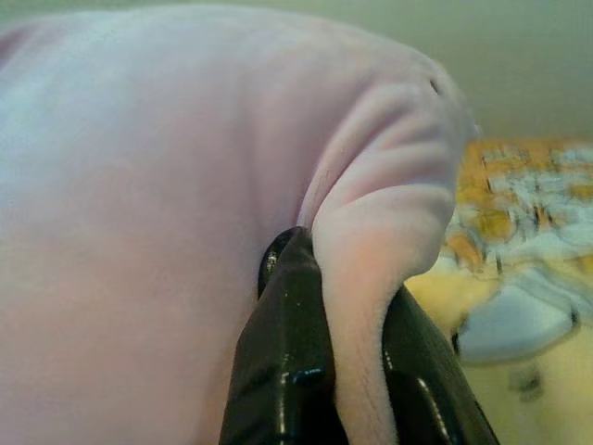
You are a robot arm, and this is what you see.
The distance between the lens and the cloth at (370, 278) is 2.6 inches.
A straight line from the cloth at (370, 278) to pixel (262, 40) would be 3.7 inches long.
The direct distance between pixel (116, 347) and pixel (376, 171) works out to 3.0 inches.
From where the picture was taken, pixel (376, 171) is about 4.0 inches away.
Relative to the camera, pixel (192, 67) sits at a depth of 4.5 inches.
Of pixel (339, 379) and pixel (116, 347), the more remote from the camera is pixel (116, 347).
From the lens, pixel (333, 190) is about 4.1 inches away.
